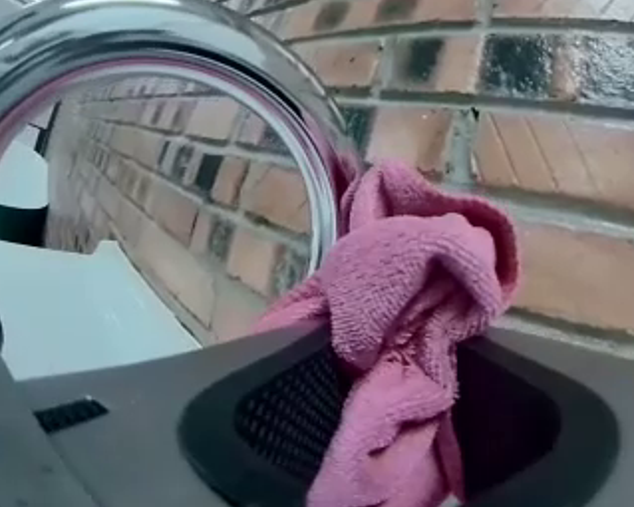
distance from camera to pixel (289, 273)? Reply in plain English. In this image, the depth of pixel (289, 273) is roughly 24.5 cm.
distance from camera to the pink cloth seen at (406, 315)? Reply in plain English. In this image, the depth of the pink cloth seen at (406, 315) is roughly 8.6 cm.
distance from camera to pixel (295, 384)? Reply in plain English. In this image, the depth of pixel (295, 384) is roughly 8.2 cm.
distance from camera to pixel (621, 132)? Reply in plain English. In this image, the depth of pixel (621, 132) is roughly 9.6 cm.
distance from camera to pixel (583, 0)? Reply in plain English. In this image, the depth of pixel (583, 0) is roughly 9.5 cm.
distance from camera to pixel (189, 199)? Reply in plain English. In this image, the depth of pixel (189, 199) is roughly 35.6 cm.
